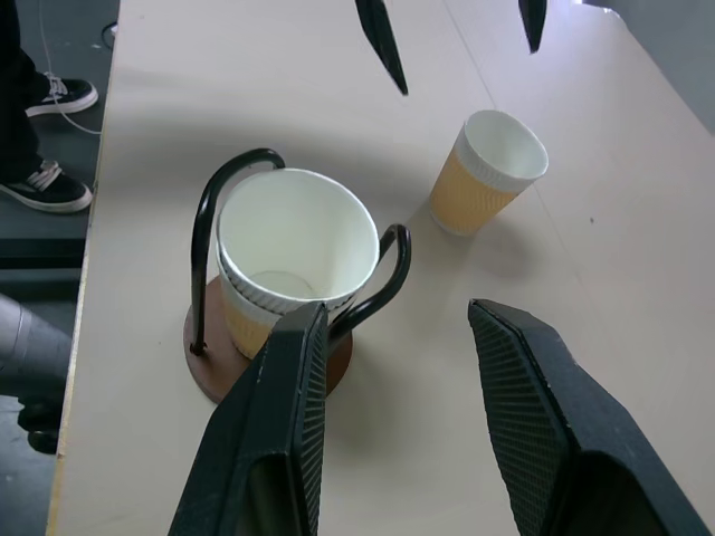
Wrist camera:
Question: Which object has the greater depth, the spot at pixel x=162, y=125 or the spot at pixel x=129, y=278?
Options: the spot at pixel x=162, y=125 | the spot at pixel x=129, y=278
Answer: the spot at pixel x=162, y=125

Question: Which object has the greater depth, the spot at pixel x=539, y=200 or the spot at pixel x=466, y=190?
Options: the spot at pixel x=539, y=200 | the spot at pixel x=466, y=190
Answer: the spot at pixel x=539, y=200

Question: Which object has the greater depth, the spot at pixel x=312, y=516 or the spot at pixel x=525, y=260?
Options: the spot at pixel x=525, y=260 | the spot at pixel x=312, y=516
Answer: the spot at pixel x=525, y=260

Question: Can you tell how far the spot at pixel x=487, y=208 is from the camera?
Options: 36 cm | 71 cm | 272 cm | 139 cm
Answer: 36 cm

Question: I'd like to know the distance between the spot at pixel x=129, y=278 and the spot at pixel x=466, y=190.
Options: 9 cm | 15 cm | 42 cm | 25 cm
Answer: 25 cm

